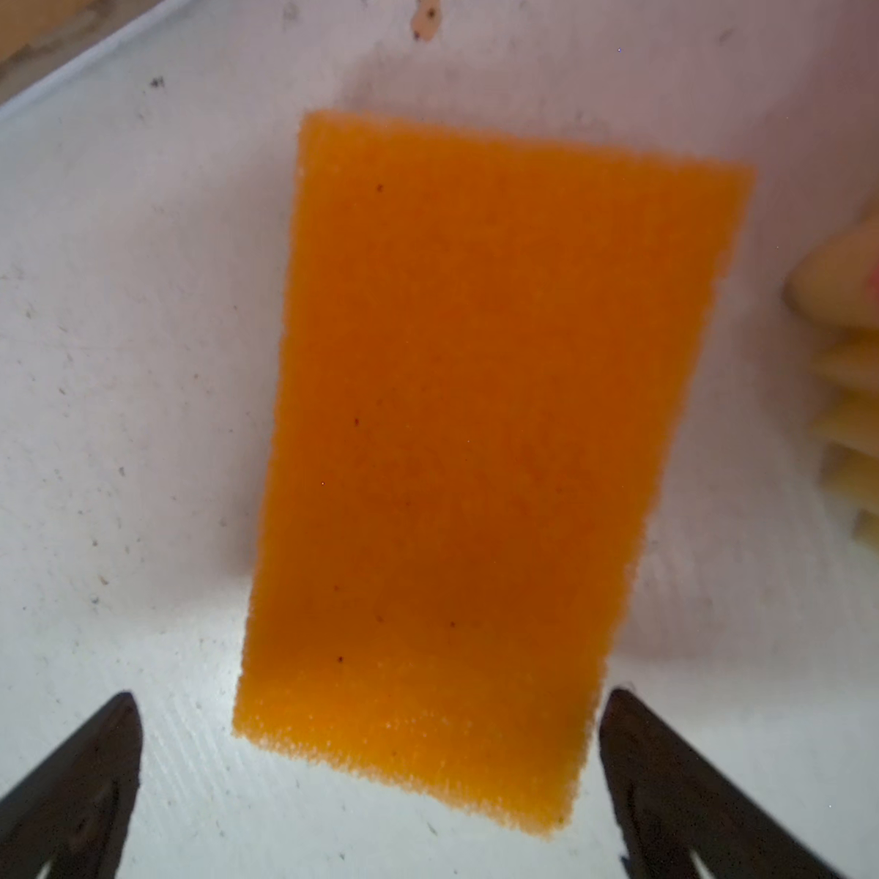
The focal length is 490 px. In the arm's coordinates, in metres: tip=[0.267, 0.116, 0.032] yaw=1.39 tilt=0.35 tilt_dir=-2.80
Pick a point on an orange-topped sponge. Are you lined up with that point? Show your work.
Orange-topped sponge: at (501, 272)
Spot straight below the gripper: (373, 709)
Gap right in the picture: about 0.021 m
Gap up in the picture: about 0.078 m
Picture right, in the arm's axes = (cos(yaw), sin(yaw)) = (cos(1.39), sin(1.39)) = (0.180, 0.984)
Picture up, in the arm's axes = (-sin(yaw), cos(yaw)) = (-0.984, 0.180)
Move = gap right * picture right + gap up * picture up = 0.021 * (0.180, 0.984) + 0.078 * (-0.984, 0.180) = (-0.073, 0.035) m
Target = tip + move = (0.267, 0.116) + (-0.073, 0.035) = (0.194, 0.151) m
Distance to move = sqrt((-0.073)^2 + 0.035^2) = 0.081 m
Lined up (within 0.02 m)? 0.081 >= 0.02, so no
